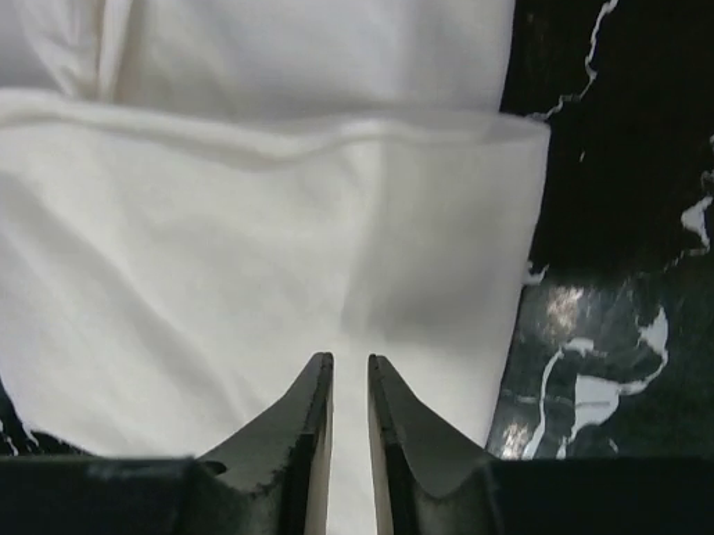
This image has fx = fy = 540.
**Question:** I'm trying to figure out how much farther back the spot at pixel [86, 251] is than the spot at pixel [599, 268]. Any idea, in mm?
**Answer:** 61 millimetres.

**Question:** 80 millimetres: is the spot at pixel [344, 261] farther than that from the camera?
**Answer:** Yes.

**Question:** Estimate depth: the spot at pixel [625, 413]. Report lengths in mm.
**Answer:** 162 millimetres.

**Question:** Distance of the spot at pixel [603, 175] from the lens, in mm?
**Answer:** 137 millimetres.

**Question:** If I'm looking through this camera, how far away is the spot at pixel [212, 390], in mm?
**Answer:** 211 millimetres.

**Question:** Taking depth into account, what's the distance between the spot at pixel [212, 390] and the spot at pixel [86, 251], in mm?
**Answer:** 72 millimetres.

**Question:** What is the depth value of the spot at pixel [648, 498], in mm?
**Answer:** 32 millimetres.

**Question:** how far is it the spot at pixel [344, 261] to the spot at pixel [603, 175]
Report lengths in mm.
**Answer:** 73 millimetres.

